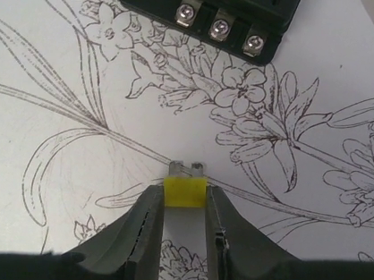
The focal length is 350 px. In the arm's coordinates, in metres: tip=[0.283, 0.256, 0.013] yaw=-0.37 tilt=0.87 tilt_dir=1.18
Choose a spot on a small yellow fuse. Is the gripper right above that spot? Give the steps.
Small yellow fuse: pixel (186, 190)
Where the gripper would land: (174, 194)
Offset right in the picture ≈ 0.005 m
Offset up in the picture ≈ 0.002 m
Picture right, in the arm's axes = (cos(yaw), sin(yaw)) = (cos(-0.37), sin(-0.37)) = (0.932, -0.362)
Picture up, in the arm's axes = (-sin(yaw), cos(yaw)) = (0.362, 0.932)
Move = offset right * picture right + offset up * picture up = 0.005 * (0.932, -0.362) + 0.002 * (0.362, 0.932) = (0.005, 0.000) m
New position = tip + move = (0.283, 0.256) + (0.005, 0.000) = (0.288, 0.256) m
Distance to move = sqrt(0.005^2 + 0.000^2) = 0.005 m
Lined up (within 0.02 m)? 0.005 < 0.02, so yes
